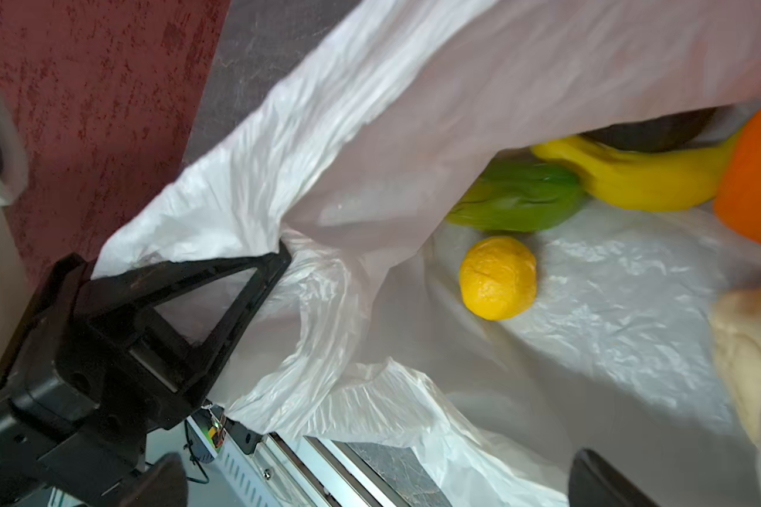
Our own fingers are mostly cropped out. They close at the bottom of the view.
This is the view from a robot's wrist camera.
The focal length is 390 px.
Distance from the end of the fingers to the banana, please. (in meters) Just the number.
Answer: 0.229
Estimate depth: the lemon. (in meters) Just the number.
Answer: 0.262
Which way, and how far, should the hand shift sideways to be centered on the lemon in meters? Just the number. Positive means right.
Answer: 0.081
